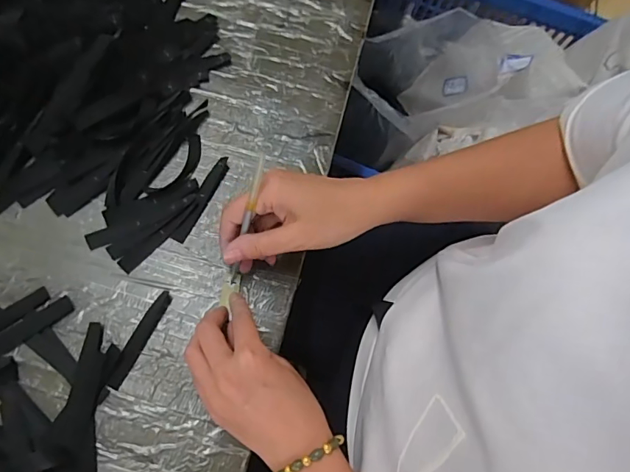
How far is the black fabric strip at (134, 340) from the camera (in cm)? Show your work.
Endpoints: (167, 291), (109, 388)
Real span: about 9.7 cm
Apparent span = sqrt((167 - 109)^2 + (388 - 291)^2) = 113 px
Focal length: about 450 px
Depth = focal length * real span / apparent span = 450 * 9.7 / 113 = 38.6 cm
